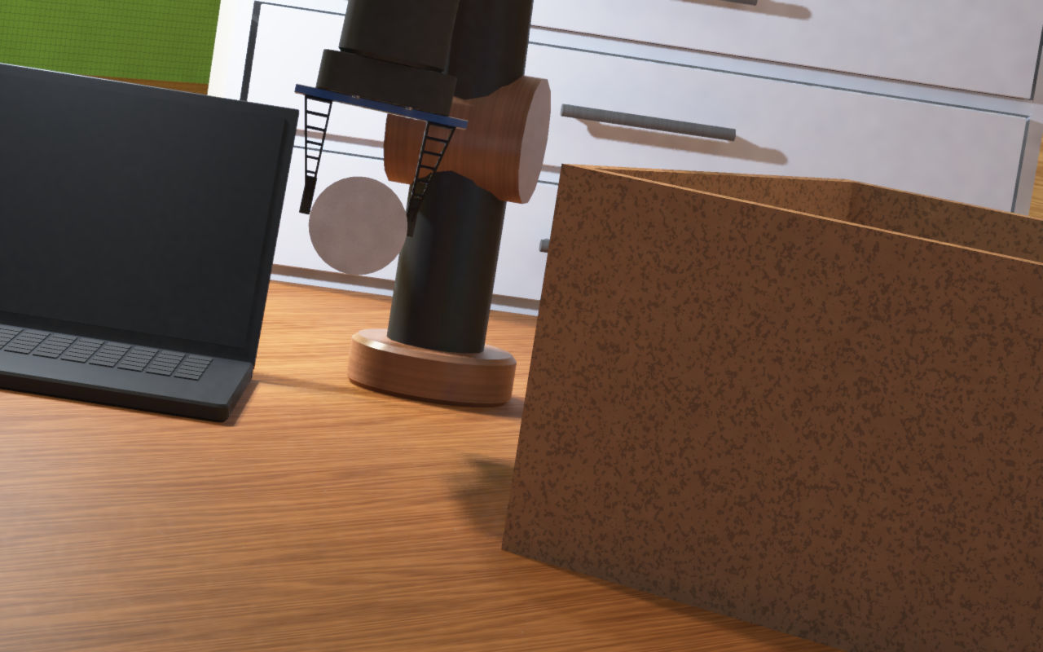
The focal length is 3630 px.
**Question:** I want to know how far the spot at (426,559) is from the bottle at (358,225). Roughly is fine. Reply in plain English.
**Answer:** approx 0.3 metres

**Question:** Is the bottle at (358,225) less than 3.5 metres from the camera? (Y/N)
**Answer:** Y

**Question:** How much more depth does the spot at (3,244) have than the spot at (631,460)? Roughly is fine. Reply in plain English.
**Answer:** I'd say 0.6 metres.

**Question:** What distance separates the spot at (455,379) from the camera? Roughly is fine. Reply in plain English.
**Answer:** Maybe 2.6 metres.

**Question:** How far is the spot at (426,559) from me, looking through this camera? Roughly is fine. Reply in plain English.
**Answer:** It's about 2.0 metres away.

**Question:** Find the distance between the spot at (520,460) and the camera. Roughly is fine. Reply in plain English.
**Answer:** Close to 2.0 metres.

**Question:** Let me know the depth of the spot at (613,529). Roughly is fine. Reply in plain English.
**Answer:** I'd say 2.0 metres.

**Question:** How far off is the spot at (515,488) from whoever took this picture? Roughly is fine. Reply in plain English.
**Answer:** 2.0 metres or so.

